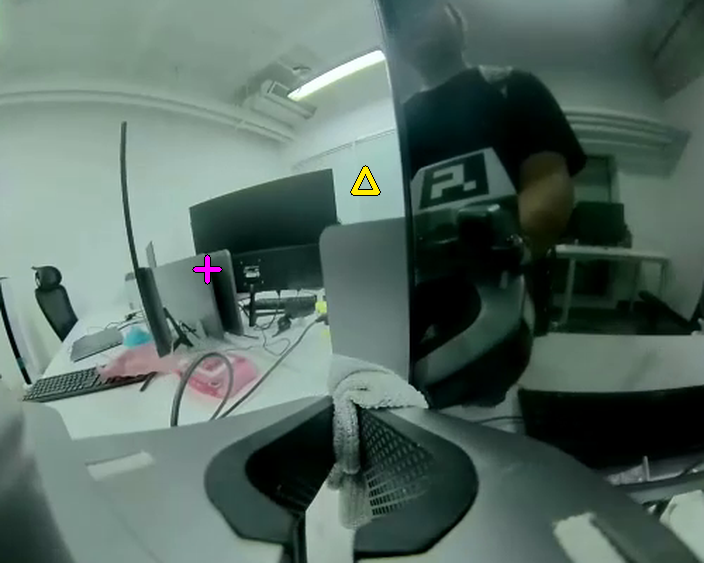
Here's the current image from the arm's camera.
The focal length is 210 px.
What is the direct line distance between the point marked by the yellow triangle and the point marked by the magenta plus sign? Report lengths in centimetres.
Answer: 258.8 cm.
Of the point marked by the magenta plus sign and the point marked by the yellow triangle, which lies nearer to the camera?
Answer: The point marked by the magenta plus sign.
